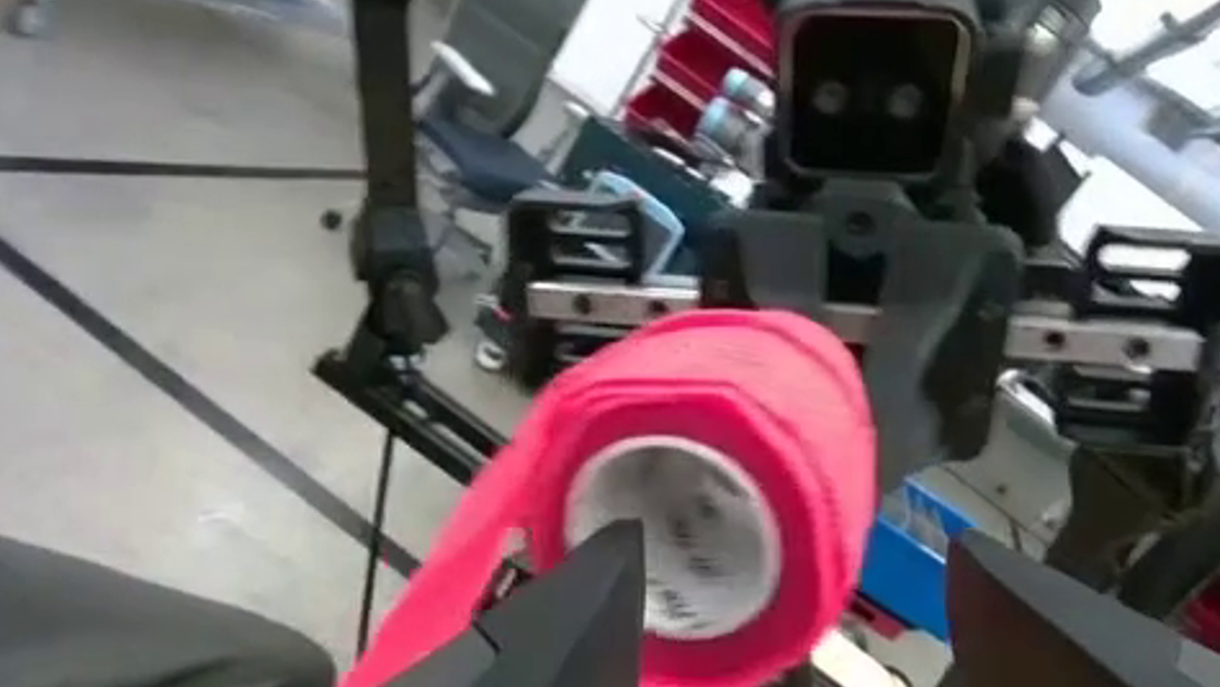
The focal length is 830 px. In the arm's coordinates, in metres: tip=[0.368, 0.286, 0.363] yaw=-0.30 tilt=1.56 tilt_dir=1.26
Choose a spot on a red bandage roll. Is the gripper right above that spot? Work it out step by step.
Red bandage roll: pixel (698, 436)
Going straight down, the gripper lands at: (803, 559)
Error right in the picture: about -0.020 m
Error up in the picture: about 0.002 m
Picture right, in the arm's axes = (cos(yaw), sin(yaw)) = (cos(-0.30), sin(-0.30)) = (0.955, -0.296)
Picture up, in the arm's axes = (-sin(yaw), cos(yaw)) = (0.296, 0.955)
Move = error right * picture right + error up * picture up = -0.020 * (0.955, -0.296) + 0.002 * (0.296, 0.955) = (-0.019, 0.008) m
Target = tip + move = (0.368, 0.286) + (-0.019, 0.008) = (0.349, 0.294) m
Length of the move = sqrt((-0.019)^2 + 0.008^2) = 0.021 m
Lined up (within 0.02 m)? 0.021 >= 0.02, so no
